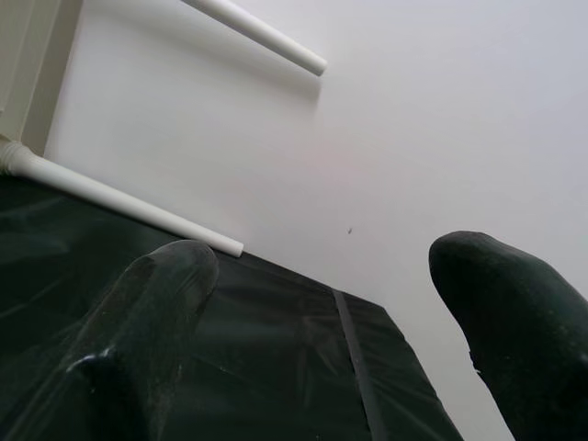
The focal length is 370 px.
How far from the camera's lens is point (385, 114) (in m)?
0.585

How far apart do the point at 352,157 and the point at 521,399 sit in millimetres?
549

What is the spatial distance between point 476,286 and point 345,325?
0.478 metres

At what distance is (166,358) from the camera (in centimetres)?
6.9

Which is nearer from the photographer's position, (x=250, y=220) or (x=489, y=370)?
(x=489, y=370)

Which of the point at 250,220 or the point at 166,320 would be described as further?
the point at 250,220

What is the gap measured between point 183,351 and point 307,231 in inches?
21.45

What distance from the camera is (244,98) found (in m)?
0.587

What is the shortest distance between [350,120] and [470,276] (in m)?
0.530

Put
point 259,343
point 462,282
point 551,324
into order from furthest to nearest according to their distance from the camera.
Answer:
point 259,343 > point 462,282 > point 551,324

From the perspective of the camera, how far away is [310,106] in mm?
586

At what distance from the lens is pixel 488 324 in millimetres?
79

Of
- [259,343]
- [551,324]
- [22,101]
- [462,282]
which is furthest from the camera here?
[22,101]

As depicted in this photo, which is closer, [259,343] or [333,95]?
[259,343]

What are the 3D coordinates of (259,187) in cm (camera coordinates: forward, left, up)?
(61.2, 5.8, 4.5)

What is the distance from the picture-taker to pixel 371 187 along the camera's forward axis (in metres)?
0.609

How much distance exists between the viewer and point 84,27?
58.0 centimetres

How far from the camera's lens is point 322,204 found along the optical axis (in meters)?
0.615

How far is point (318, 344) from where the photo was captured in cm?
45.7

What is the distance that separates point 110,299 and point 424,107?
23.46 inches

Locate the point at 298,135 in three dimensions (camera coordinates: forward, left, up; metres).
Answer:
(0.596, -0.005, 0.127)

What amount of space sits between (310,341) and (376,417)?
119mm

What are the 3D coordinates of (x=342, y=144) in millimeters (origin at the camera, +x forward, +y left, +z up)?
(596, -75, 112)
